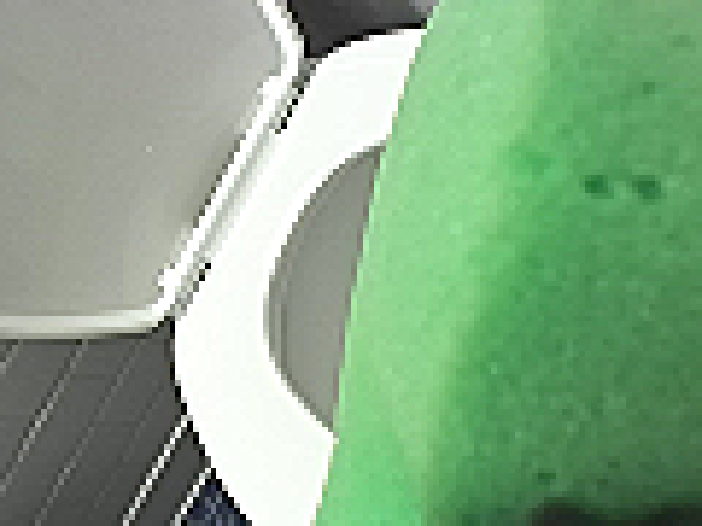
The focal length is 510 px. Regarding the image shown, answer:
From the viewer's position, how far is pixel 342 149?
0.42 m

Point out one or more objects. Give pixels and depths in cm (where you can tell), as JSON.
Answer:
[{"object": "sponge", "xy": [623, 283]}, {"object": "dark lined floor", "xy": [49, 458], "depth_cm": 77.6}]

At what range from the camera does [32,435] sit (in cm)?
74.7

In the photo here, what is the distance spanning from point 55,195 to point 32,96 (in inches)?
2.87

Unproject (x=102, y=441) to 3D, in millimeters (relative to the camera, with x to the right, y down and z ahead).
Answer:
(-383, 277, 823)

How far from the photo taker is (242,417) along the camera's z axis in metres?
0.40

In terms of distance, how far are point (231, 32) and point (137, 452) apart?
0.72m

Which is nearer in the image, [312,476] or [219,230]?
[312,476]

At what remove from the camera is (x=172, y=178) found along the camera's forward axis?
1.476 feet

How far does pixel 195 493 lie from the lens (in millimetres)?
1000

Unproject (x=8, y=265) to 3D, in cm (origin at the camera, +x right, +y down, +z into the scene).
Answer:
(-25.7, 0.2, 40.8)

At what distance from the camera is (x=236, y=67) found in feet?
1.46

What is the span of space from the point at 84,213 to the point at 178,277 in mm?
87

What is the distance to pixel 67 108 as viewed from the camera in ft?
1.32

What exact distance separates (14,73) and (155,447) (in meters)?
0.69

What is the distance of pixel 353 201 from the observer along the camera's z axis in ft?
1.46
